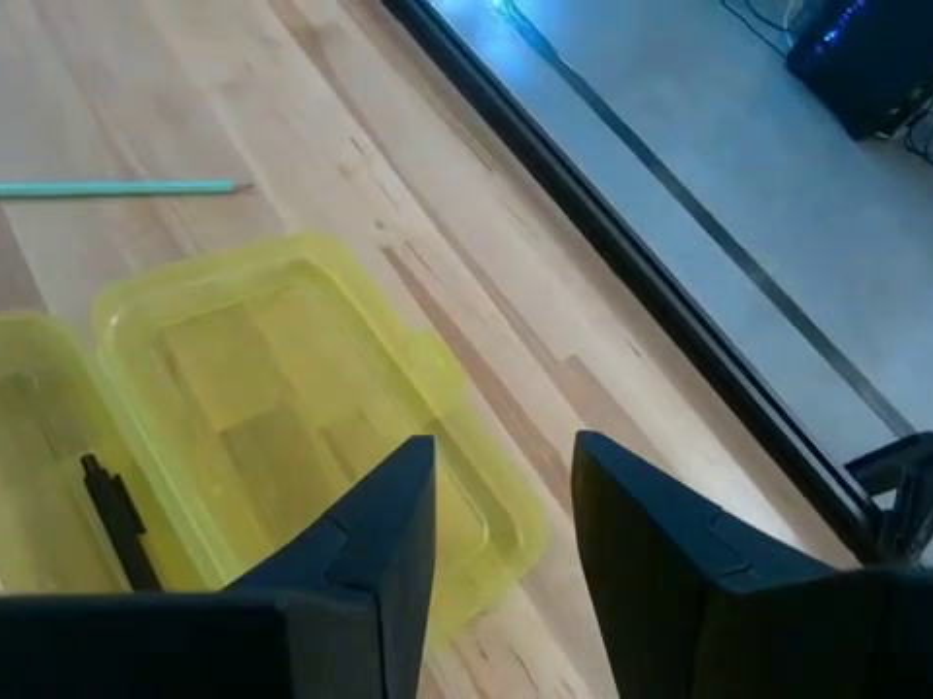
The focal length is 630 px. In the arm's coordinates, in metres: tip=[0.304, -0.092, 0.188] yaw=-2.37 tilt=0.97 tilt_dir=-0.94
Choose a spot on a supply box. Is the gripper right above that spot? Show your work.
Supply box: at (275, 420)
Where the gripper would land: (374, 641)
Error right in the image ≈ -0.056 m
Error up in the image ≈ 0.098 m
Image right, in the arm's axes = (cos(yaw), sin(yaw)) = (cos(-2.37), sin(-2.37)) = (-0.717, -0.697)
Image up, in the arm's axes = (-sin(yaw), cos(yaw)) = (0.697, -0.717)
Move = error right × image right + error up × image up = -0.056 × (-0.717, -0.697) + 0.098 × (0.697, -0.717) = (0.108, -0.031) m
Goal = tip + move = (0.304, -0.092) + (0.108, -0.031) = (0.412, -0.123) m
Distance to move = √(0.108² + (-0.031)²) = 0.112 m
Lined up (within 0.02 m)? 0.112 ≥ 0.02, so no
